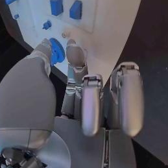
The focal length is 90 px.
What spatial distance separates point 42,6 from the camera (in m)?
0.14

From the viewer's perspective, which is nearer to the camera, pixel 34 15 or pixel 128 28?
pixel 128 28

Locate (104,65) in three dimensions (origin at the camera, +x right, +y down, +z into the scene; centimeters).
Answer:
(3.9, -2.8, 16.9)

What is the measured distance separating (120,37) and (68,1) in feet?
0.29

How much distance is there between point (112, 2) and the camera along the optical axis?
9.2cm

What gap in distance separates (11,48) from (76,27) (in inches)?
39.05

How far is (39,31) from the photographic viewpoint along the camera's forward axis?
209 mm

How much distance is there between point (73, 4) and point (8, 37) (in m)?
1.16

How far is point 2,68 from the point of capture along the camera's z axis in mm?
619

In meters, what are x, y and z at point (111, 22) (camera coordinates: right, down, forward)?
(0.043, -0.066, 0.110)

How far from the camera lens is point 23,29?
25.3cm

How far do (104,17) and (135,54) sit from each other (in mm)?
64

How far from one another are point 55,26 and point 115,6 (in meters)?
0.13

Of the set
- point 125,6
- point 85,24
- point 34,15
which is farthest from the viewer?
point 34,15

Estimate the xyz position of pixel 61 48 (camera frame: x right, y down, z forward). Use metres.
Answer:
(-0.053, -0.067, 0.199)

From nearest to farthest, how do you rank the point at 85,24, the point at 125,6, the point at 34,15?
1. the point at 125,6
2. the point at 85,24
3. the point at 34,15

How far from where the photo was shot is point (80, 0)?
0.10m

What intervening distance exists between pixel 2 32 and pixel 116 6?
124.8cm

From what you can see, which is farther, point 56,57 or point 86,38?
point 56,57

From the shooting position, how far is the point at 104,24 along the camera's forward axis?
4.64 inches

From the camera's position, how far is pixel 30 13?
0.565 ft

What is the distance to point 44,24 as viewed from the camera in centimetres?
16.0

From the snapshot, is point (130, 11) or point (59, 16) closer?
point (130, 11)
